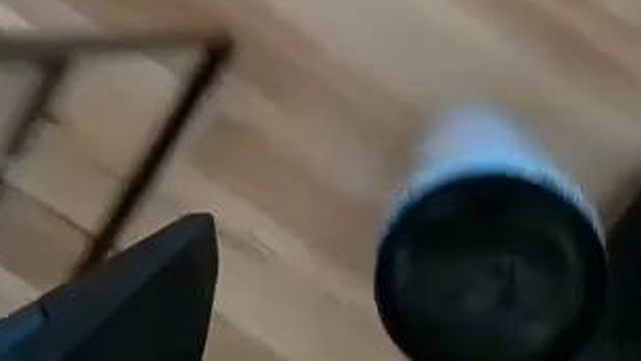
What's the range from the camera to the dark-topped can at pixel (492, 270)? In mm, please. 161
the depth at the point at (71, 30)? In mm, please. 325
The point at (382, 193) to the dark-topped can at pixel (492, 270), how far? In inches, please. 6
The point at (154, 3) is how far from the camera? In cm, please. 32
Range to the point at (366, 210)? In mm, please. 319
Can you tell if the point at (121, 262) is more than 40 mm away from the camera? Yep
